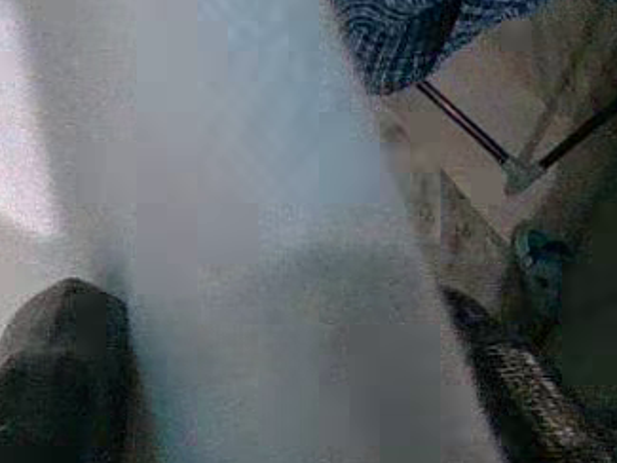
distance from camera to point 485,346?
Approx. 7.0 centimeters
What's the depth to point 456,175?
Approx. 111.6 centimeters
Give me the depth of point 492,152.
Approx. 115.8 centimeters
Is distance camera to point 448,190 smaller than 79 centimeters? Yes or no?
No
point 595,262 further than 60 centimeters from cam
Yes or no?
Yes
